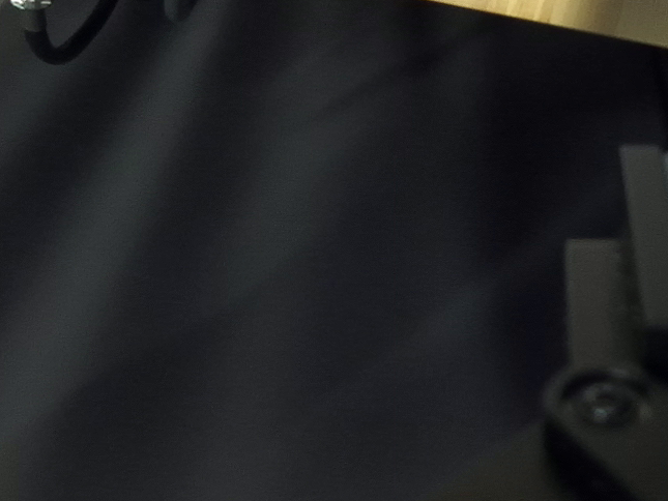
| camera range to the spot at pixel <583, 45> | 91 cm |
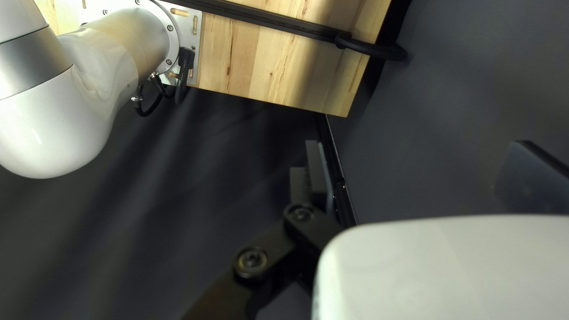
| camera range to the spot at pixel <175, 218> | 62 cm |
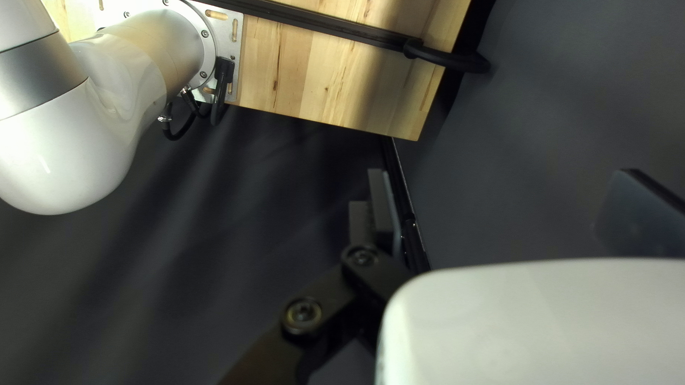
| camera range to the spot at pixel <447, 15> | 50 cm |
